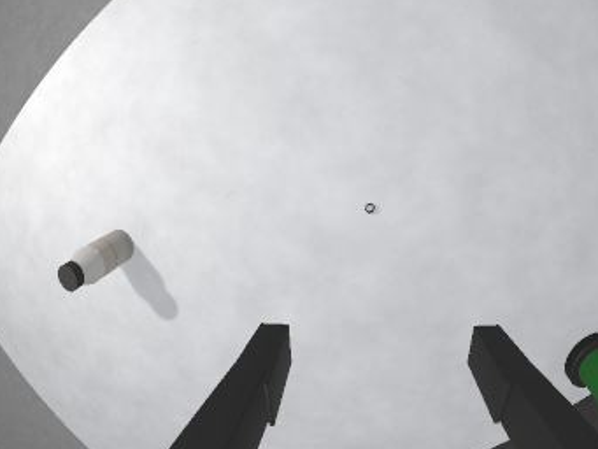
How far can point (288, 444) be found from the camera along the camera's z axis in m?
0.487

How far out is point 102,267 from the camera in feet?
1.205

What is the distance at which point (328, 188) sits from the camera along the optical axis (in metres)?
0.377

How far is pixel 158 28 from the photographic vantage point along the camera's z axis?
1.175ft

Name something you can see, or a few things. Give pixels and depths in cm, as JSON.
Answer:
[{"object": "bottle", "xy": [95, 260], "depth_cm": 35.8}]

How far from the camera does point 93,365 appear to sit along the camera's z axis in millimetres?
508

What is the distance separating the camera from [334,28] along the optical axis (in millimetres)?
333

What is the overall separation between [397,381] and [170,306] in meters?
0.312

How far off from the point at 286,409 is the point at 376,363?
151mm

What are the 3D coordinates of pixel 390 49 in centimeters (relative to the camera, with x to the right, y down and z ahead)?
(8.6, -17.9, 33.0)

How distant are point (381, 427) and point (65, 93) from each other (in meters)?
0.634

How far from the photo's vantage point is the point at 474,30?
309 mm

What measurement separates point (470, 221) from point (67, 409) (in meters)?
0.785

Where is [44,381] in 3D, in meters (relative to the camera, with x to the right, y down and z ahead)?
(-0.521, 0.288, 0.553)

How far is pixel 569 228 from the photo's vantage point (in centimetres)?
34.2
